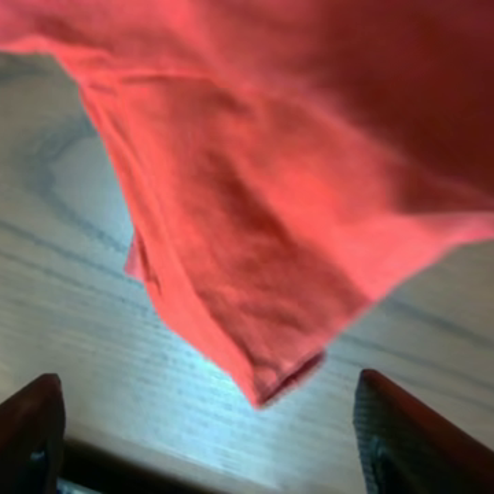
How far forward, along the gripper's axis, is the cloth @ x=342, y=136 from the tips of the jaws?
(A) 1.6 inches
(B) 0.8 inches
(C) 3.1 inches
C
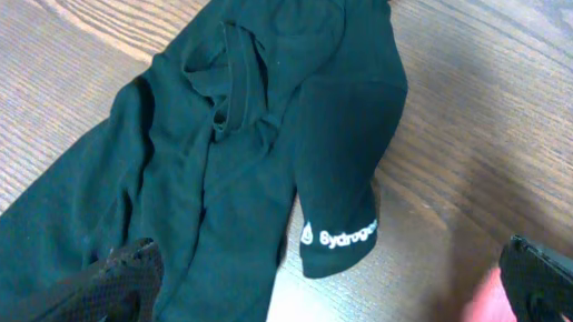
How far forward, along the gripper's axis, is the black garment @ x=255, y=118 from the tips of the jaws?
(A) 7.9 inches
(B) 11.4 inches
A
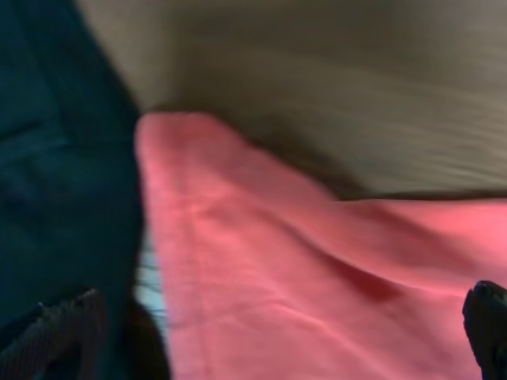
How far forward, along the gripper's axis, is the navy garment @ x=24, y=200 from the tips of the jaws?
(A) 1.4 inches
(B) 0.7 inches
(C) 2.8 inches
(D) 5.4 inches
C
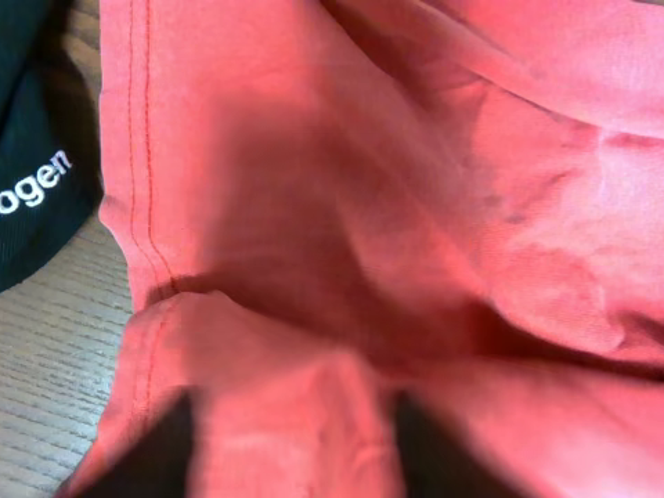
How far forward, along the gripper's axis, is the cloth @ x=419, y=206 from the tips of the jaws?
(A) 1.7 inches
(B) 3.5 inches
B
